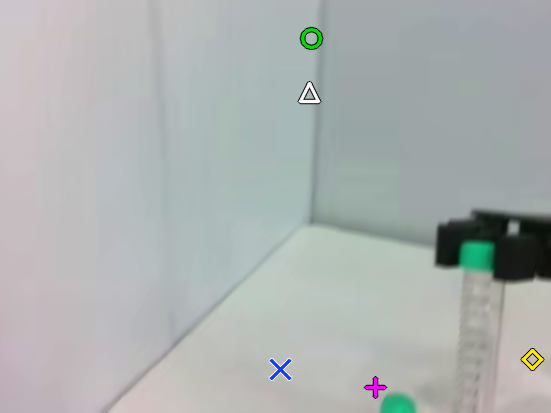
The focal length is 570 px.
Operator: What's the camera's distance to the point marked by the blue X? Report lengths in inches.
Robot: 21.5 inches.
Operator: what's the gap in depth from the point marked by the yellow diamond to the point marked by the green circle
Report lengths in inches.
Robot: 5.0 inches.
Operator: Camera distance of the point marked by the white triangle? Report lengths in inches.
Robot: 29.4 inches.
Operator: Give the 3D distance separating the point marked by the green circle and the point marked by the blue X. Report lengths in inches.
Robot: 15.8 inches.
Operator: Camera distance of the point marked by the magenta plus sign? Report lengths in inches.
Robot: 20.9 inches.
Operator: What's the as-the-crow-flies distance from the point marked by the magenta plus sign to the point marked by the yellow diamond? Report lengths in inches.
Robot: 6.8 inches.
